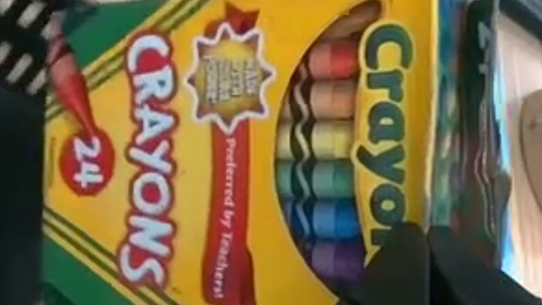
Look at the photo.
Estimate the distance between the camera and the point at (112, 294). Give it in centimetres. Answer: 15.2 cm.
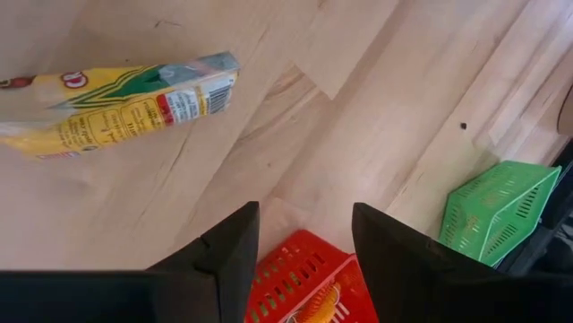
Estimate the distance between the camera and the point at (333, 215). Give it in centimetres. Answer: 25.6 cm.
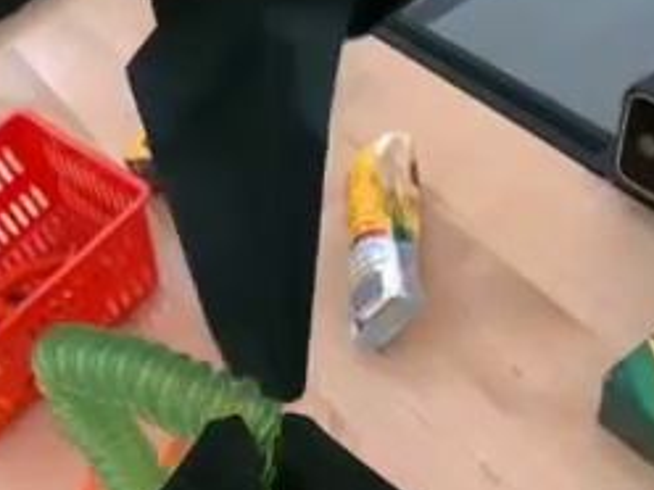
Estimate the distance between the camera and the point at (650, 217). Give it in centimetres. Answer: 36.1 cm.
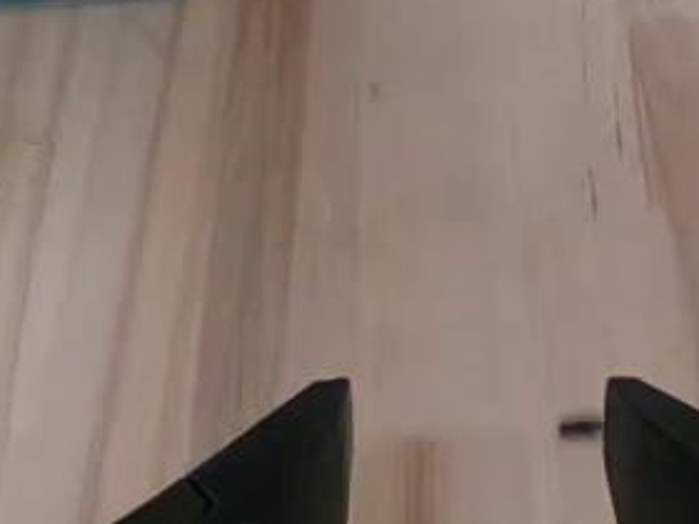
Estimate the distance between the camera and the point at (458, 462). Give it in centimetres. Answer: 21.0 cm.
